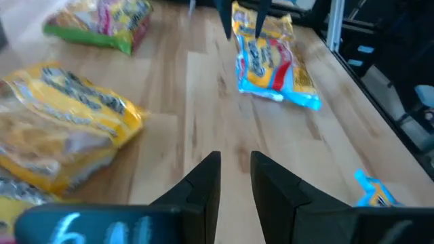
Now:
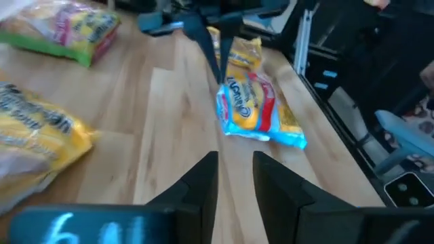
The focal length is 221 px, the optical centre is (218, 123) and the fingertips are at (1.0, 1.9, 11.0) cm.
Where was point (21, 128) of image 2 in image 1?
[84, 109]
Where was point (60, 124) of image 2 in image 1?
[115, 105]
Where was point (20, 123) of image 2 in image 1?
[82, 105]
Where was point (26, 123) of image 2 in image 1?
[88, 104]
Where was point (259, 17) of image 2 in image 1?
out of view
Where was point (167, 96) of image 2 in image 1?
[203, 78]
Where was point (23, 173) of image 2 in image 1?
[92, 148]
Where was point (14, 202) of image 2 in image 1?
[87, 172]
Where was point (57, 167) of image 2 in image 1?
[117, 143]
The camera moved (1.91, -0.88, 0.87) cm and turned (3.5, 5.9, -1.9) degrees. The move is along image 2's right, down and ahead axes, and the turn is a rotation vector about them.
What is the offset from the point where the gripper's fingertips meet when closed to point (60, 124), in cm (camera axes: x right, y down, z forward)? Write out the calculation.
In image 1: (115, 105)
Lens distortion: small
Corrected for the turn = (115, 105) rotated by (-3.5, -5.9, 1.9) degrees = (87, 114)
Parallax in x = 87 - 60 = 27 px
Pixels from centre = 87 - 218 = -131 px
Depth = (focal length * move right - pixels from centre * move ahead) / parallax = (221 * 1.91 - (-131) * 0.87) / 27 = (422.11 - (-113.97)) / 27 = 536.08 / 27 = 19.9 cm
Right of the camera ~ -14.5 cm
Down from the camera ~ 0.0 cm
From the fingertips = (right, down, depth) - fingertips = (-14.5, 0.0, 19.9) - (1.0, 1.9, 11.0) = (-15.5, -1.9, 8.9) cm
Would closing now pinch that exact spot? no
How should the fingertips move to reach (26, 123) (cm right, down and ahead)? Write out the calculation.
In image 1: (88, 104)
Lens distortion: small
Corrected for the turn = (88, 104) rotated by (-3.5, -5.9, 1.9) degrees = (56, 112)
Parallax in x = 56 - 26 = 30 px
Pixels from centre = 56 - 218 = -162 px
Depth = (focal length * move right - pixels from centre * move ahead) / parallax = (221 * 1.91 - (-162) * 0.87) / 30 = (422.11 - (-140.94)) / 30 = 563.05 / 30 = 18.8 cm
Right of the camera ~ -16.6 cm
Down from the camera ~ -0.1 cm
From the fingertips = (right, down, depth) - fingertips = (-16.6, -0.1, 18.8) - (1.0, 1.9, 11.0) = (-17.6, -2.0, 7.8) cm
Would closing now pinch that exact spot? no
